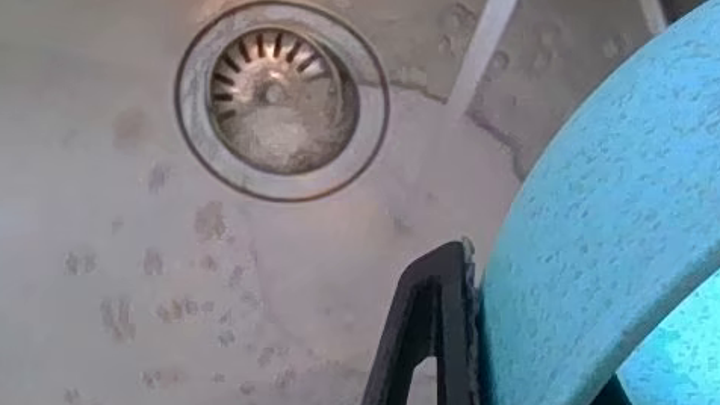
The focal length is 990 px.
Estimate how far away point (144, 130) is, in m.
0.509
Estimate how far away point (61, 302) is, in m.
0.485
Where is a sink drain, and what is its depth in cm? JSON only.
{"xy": [280, 82], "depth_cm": 53.0}
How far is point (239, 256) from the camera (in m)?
0.509
